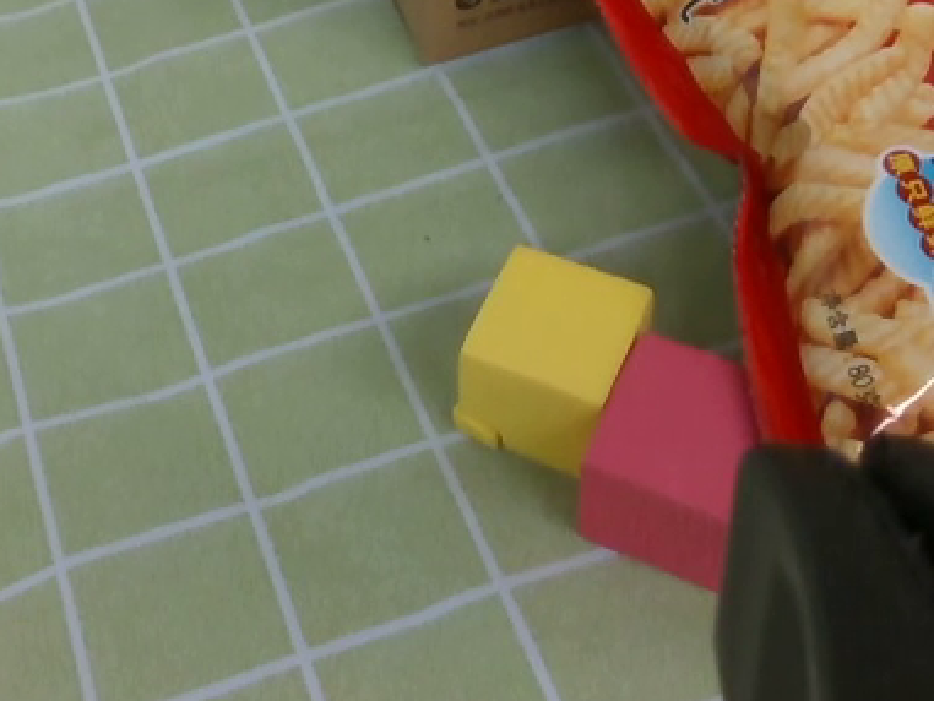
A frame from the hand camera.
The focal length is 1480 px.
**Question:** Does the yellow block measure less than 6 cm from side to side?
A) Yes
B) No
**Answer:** A)

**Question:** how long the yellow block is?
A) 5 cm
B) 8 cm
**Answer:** A)

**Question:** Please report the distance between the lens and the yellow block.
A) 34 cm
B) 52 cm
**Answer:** A)

